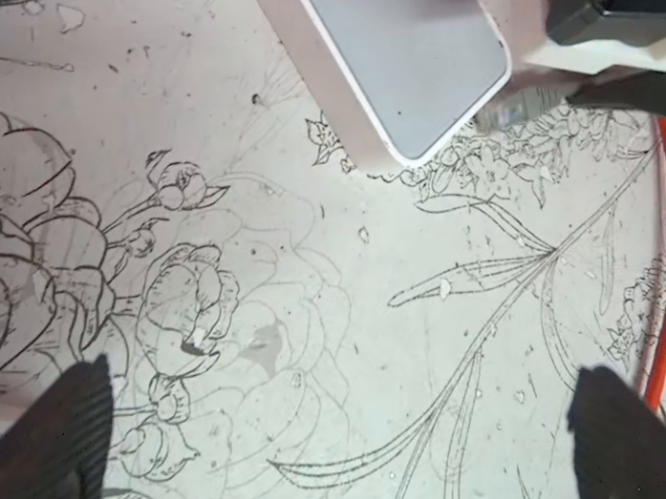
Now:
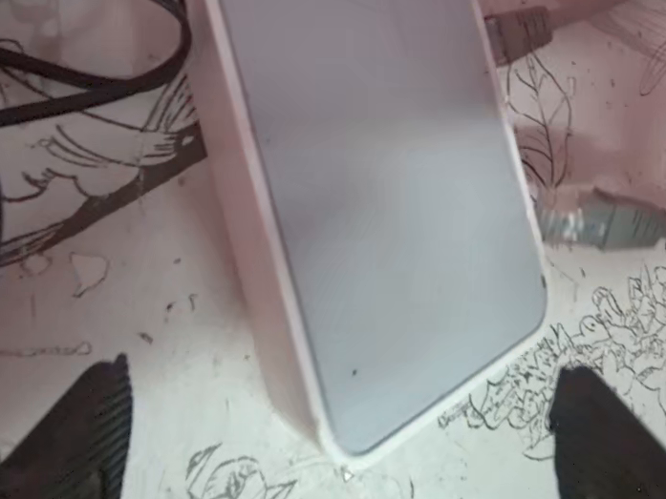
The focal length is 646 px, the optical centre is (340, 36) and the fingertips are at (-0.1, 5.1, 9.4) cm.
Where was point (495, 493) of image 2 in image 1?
[393, 229]
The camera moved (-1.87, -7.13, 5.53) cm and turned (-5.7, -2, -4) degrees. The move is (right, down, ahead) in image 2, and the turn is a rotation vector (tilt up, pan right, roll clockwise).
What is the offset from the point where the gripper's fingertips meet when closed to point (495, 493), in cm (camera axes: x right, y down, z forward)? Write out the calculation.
Match in image 1: (393, 229)
Lens distortion: small
With the camera's turn undone = (393, 229) rotated by (5.7, 2, 4) degrees = (403, 165)
Shift in y = 165 - 493 = -328 px
Pixels from centre = 165 - 36 = 129 px
Depth = (focal length * move down - pixels from centre * move ahead) / shift = (646 * (-7.13) - 129 * 5.53) / (-328) = (-4605.98 - 713.37) / (-328) = -5319.35 / (-328) = 16.2 cm
Right of the camera: about 3.9 cm
Down from the camera: about 10.8 cm
Offset = (right, down, depth) - fingertips = (3.9, 10.8, 16.2) - (-0.1, 5.1, 9.4) = (4.0, 5.7, 6.8) cm
If I closed now, would that point be between the fingertips? no
